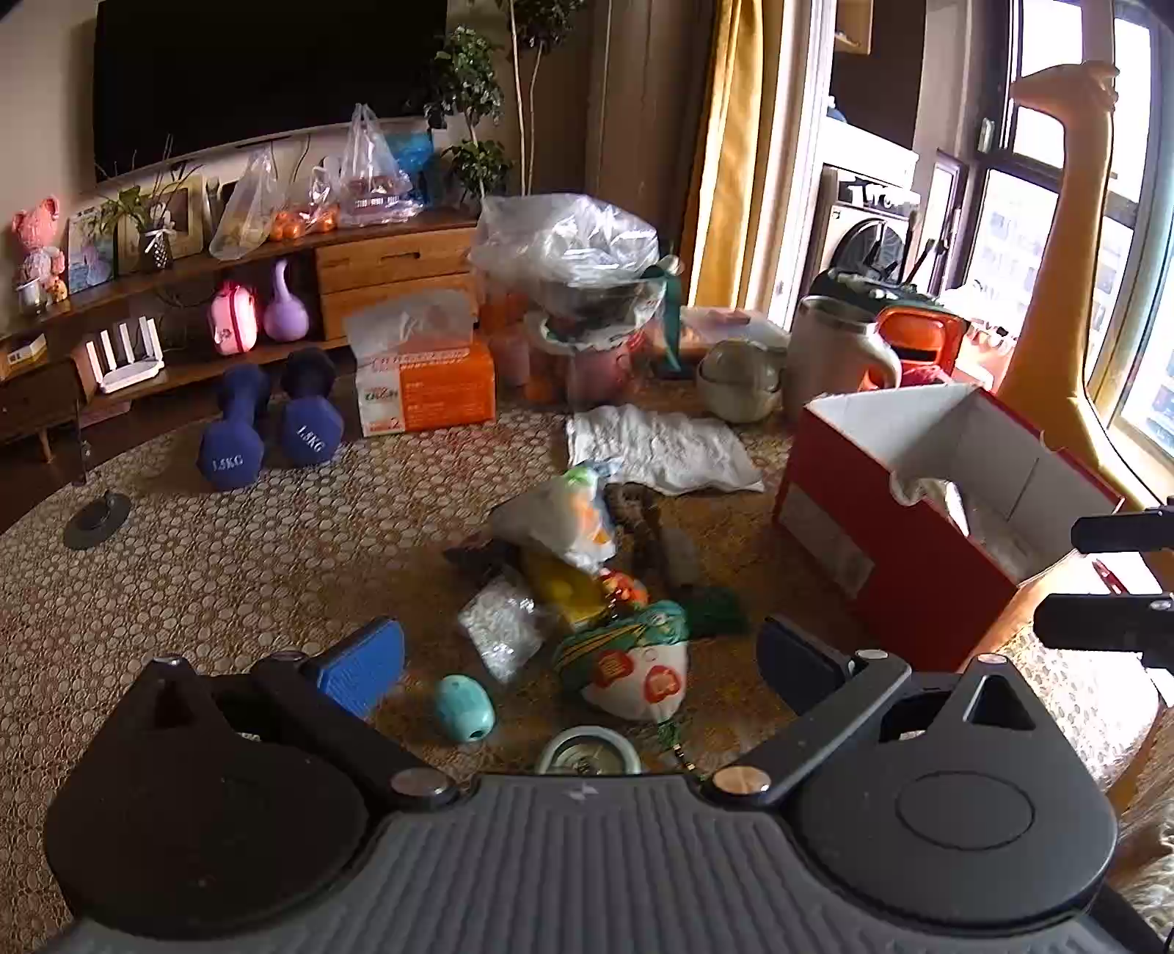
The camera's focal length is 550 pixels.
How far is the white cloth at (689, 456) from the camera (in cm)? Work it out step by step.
Real size ≈ 17.6 cm
Edges: (568, 436), (756, 467)
Apparent size = √((756 − 568)² + (467 − 436)²) = 191 px
Depth = focal length × real size / apparent size = 550 × 17.6 / 191 = 50.7 cm
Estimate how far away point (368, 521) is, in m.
0.406
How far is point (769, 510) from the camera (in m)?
0.446
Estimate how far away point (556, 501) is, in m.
0.292
